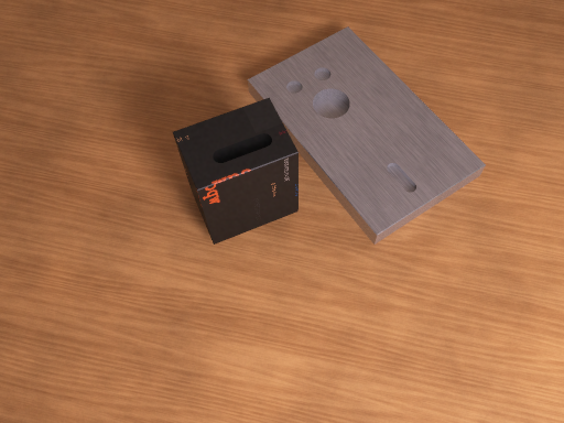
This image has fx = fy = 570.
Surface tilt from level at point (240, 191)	90 deg
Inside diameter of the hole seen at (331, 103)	3 centimeters
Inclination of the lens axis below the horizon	63 deg
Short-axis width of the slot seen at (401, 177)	1 centimeter
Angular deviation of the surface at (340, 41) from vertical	90 deg
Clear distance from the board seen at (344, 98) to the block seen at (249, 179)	2 centimeters
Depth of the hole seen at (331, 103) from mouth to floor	1 centimeter
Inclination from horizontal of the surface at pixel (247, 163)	1 deg
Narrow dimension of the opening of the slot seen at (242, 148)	1 centimeter
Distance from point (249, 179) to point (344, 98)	13 centimeters
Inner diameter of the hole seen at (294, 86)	1 centimeter
